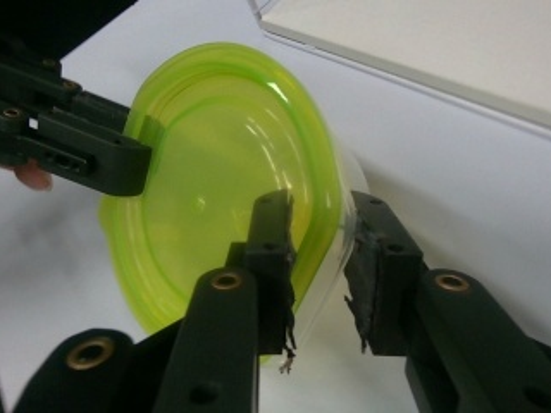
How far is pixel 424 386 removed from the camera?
2.65 inches

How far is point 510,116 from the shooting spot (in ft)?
0.574

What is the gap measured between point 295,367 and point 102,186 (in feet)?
0.341

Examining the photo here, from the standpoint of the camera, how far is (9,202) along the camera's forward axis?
0.294 metres

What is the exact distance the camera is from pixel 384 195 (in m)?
0.181

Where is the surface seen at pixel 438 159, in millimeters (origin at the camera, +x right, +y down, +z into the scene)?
(79, -23, 181)

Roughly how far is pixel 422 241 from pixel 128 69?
30.2cm

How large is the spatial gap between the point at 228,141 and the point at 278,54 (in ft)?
0.549

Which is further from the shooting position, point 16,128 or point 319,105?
point 319,105

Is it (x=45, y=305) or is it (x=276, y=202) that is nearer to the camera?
(x=276, y=202)

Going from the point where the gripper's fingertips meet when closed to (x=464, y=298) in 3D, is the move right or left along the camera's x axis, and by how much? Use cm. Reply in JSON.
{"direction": "right", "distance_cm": 2.3}

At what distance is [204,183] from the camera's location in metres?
0.140

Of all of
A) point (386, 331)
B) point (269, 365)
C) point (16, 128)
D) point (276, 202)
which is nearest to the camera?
point (386, 331)

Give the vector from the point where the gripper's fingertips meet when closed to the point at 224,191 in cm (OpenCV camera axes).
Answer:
(-2.8, -1.2, 2.2)

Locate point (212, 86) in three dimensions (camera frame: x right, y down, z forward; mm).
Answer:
(-22, -43, 134)

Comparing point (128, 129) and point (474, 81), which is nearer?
point (128, 129)

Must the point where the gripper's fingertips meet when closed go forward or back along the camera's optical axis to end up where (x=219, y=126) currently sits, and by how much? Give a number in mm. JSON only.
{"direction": "forward", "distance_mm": 22}

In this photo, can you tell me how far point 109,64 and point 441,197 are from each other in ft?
1.085

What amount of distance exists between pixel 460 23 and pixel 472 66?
0.117ft

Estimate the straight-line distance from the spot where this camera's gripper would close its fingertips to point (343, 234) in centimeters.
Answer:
1.4

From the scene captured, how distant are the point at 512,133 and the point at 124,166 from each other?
0.171m

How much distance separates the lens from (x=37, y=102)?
17.1 cm

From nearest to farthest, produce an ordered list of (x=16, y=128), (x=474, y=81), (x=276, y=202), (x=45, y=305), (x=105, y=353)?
(x=105, y=353) → (x=276, y=202) → (x=16, y=128) → (x=474, y=81) → (x=45, y=305)

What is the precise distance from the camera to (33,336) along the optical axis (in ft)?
0.696

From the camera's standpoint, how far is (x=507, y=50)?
182 mm

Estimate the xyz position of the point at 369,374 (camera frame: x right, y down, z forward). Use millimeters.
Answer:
(36, 64, 142)

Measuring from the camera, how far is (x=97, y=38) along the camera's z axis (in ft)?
1.331
